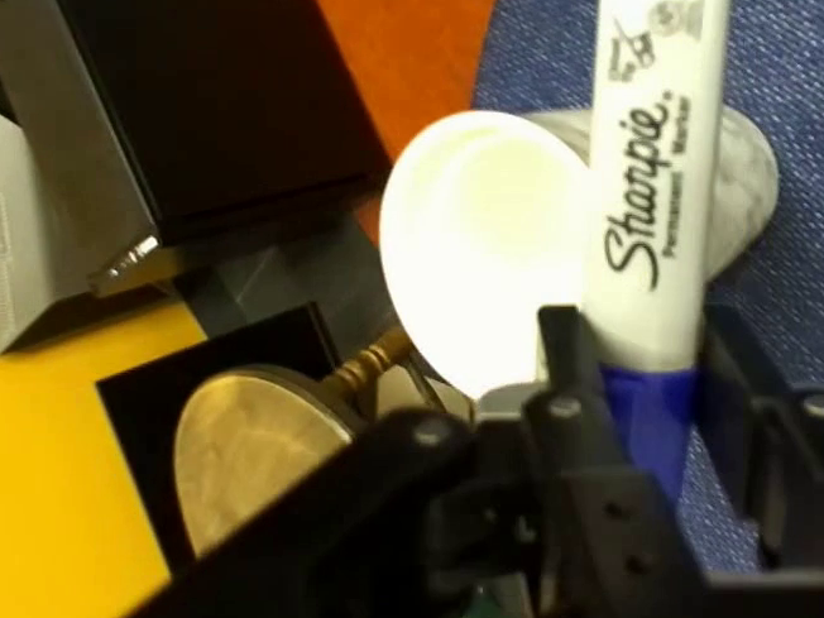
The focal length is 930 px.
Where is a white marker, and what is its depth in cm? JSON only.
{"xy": [660, 85], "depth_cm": 14.5}
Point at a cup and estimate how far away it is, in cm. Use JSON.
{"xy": [748, 185], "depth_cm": 34.2}
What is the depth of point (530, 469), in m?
0.120
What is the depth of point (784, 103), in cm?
35.3
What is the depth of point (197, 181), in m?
1.154
